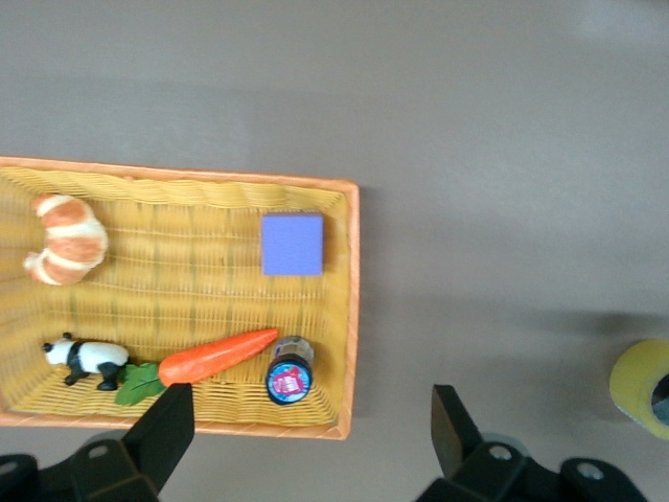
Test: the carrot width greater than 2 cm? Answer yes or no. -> Yes
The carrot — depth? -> 46.6 cm
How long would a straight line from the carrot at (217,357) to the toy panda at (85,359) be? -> 14.9 cm
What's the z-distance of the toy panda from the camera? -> 45.5 cm
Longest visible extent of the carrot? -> 13.3 cm
